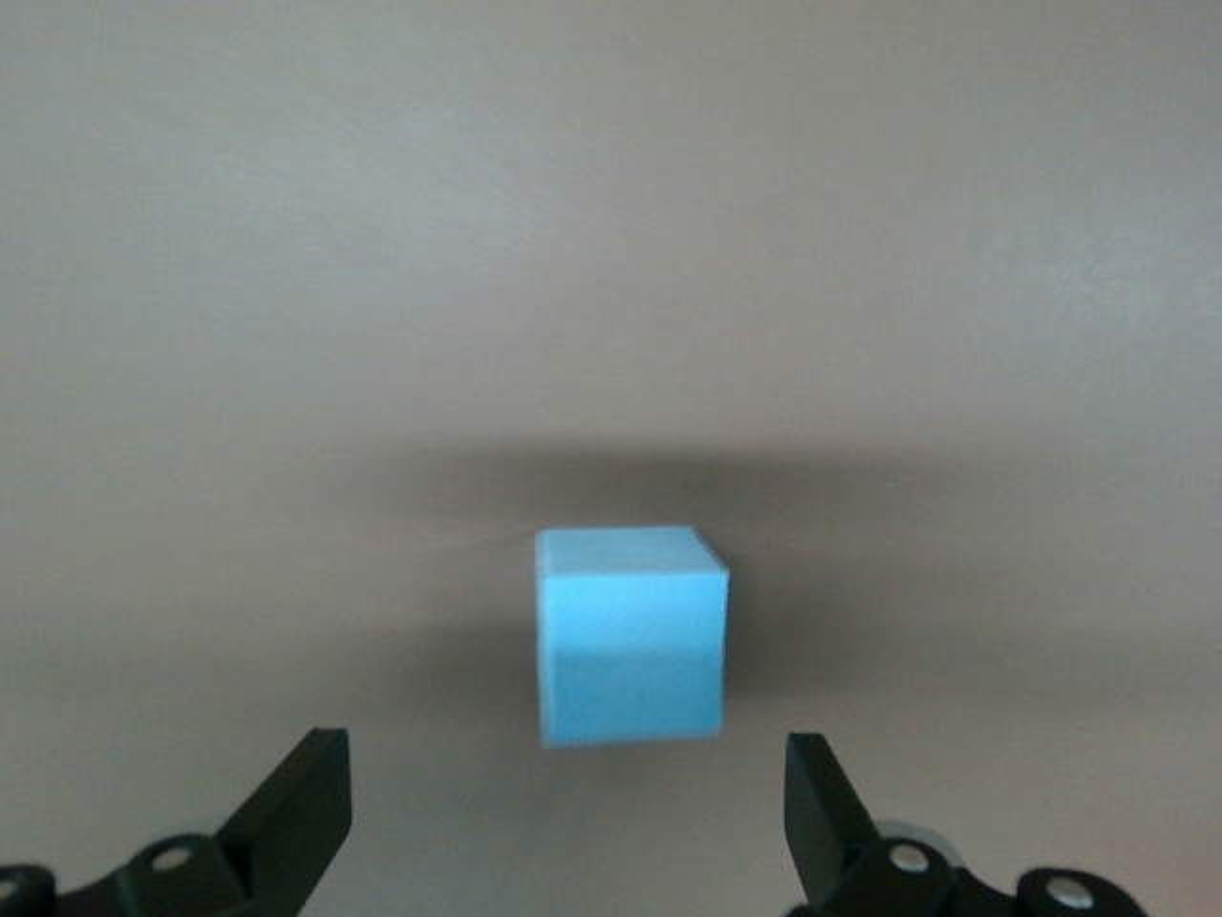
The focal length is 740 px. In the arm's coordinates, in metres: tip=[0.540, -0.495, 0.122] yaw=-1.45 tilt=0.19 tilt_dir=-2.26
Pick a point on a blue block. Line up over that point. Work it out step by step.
Blue block: pixel (631, 597)
Going straight down, the gripper lands at: (555, 629)
Offset right in the picture ≈ 0.023 m
Offset up in the picture ≈ 0.008 m
Picture right, in the arm's axes = (cos(yaw), sin(yaw)) = (cos(-1.45), sin(-1.45)) = (0.121, -0.993)
Picture up, in the arm's axes = (-sin(yaw), cos(yaw)) = (0.993, 0.121)
Move = offset right × picture right + offset up × picture up = 0.023 × (0.121, -0.993) + 0.008 × (0.993, 0.121) = (0.011, -0.022) m
New position = tip + move = (0.540, -0.495) + (0.011, -0.022) = (0.551, -0.517) m
Distance to move = √(0.011² + (-0.022)²) = 0.025 m
Lined up to begin with (within 0.02 m)? 0.025 ≥ 0.02, so no
